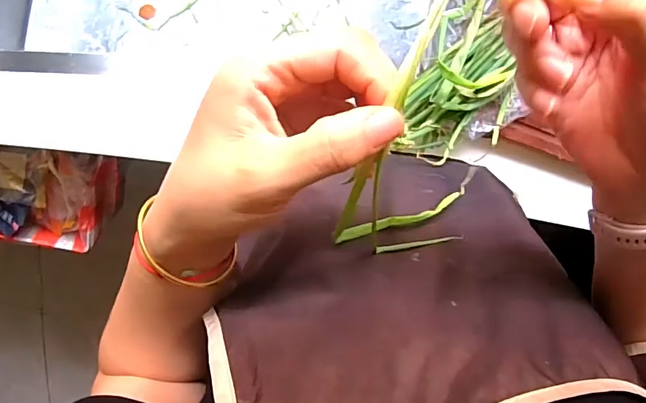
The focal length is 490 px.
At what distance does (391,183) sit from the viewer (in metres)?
0.37

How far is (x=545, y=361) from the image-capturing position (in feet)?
0.69

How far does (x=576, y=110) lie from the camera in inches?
7.77

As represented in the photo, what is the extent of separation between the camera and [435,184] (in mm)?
396

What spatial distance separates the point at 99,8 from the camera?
604mm

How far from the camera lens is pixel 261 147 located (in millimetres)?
185

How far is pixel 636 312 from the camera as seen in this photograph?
249mm

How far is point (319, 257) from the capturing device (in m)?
0.28

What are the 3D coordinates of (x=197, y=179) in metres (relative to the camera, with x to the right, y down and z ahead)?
(-0.051, -0.010, 0.194)

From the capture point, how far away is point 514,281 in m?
0.26
